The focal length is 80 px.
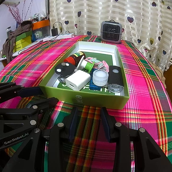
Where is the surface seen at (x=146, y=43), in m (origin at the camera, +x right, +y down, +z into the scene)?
(0.594, -0.431, 0.563)

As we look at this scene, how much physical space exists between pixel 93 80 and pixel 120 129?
0.097 metres

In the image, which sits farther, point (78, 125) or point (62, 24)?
point (62, 24)

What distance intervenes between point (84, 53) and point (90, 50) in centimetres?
9.5

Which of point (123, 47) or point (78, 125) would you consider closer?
point (78, 125)

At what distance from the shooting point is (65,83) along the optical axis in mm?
171

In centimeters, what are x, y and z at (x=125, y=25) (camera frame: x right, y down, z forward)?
(35.4, -55.3, 52.1)

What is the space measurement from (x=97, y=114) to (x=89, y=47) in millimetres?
258

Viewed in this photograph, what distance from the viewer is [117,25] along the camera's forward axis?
1.049ft

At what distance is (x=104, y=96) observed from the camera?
10.8 cm

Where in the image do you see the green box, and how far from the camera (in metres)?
(83, 100), 0.124 metres

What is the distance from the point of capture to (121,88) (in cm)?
13.7

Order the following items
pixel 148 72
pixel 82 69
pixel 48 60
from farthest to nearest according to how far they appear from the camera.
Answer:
1. pixel 48 60
2. pixel 148 72
3. pixel 82 69

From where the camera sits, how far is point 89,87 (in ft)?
0.515

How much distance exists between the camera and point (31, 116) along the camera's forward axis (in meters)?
0.080

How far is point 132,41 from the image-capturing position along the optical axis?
598 mm

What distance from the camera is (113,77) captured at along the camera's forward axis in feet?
0.487

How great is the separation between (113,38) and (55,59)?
0.328 meters
